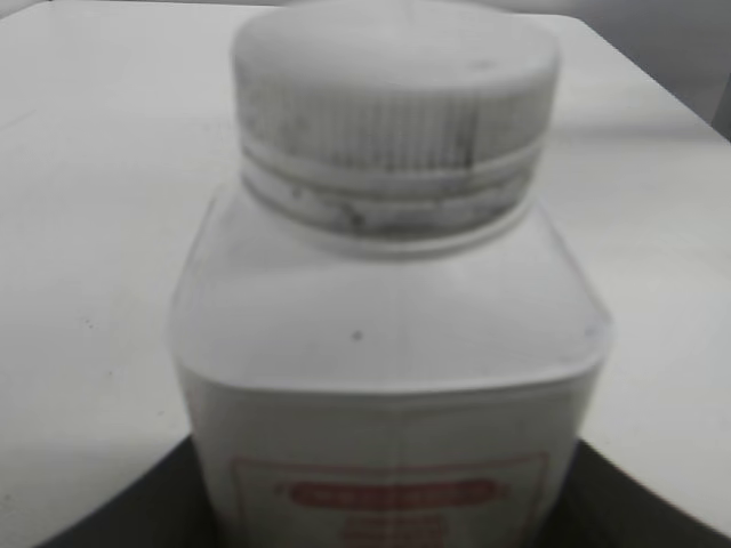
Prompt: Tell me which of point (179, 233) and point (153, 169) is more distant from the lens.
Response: When point (179, 233) and point (153, 169) are compared by camera distance, the farther is point (153, 169).

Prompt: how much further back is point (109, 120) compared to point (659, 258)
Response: Measured from the camera, point (109, 120) sits behind point (659, 258) by 11.1 centimeters.

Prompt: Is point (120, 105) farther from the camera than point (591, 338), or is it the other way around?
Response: Of point (120, 105) and point (591, 338), the one sitting further away is point (120, 105).

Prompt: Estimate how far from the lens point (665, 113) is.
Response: Point (665, 113) sits 38.6 centimeters from the camera.

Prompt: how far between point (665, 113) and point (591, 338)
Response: The 3D distance between point (665, 113) and point (591, 338) comes to 25.2 centimeters.

